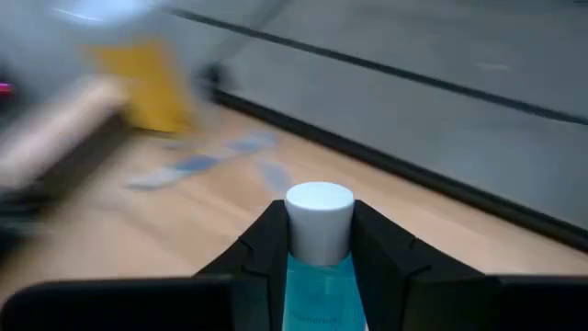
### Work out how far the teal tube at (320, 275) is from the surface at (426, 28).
Roughly 89.8 in.

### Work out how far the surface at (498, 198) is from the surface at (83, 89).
Roughly 27.2 in.

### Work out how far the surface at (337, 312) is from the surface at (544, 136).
Roughly 71.0 in.

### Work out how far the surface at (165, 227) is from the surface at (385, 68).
Roughly 66.6 in.

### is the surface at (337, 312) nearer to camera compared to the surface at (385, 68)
Yes.

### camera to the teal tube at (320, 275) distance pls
Roughly 3.5 in.

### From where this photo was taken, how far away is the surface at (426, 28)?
Roughly 77.8 in.

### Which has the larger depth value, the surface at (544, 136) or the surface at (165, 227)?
The surface at (544, 136).

